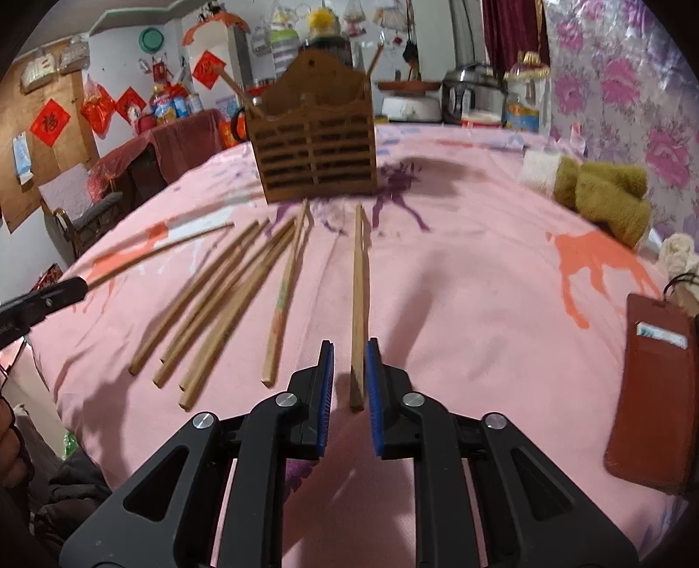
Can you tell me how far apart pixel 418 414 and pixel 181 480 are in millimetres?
67

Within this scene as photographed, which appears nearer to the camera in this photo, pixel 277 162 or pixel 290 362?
pixel 290 362

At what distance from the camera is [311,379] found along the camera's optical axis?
9.3 cm

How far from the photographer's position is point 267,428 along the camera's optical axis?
6.3cm

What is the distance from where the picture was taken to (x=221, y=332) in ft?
0.551

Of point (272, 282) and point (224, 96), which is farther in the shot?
point (224, 96)

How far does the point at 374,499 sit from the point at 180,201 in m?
0.535

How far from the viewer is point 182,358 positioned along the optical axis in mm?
155

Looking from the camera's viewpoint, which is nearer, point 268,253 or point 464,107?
point 268,253

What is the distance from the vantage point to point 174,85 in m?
1.874

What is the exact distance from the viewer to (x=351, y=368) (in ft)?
0.437

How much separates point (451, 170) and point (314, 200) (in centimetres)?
19.7

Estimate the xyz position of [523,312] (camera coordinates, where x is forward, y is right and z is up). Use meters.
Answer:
(0.150, 0.115, -0.022)

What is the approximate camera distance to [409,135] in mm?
542

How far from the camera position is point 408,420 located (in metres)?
0.070

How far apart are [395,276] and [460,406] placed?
0.330 ft

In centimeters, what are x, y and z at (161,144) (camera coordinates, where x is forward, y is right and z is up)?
(127.4, -122.9, 88.0)
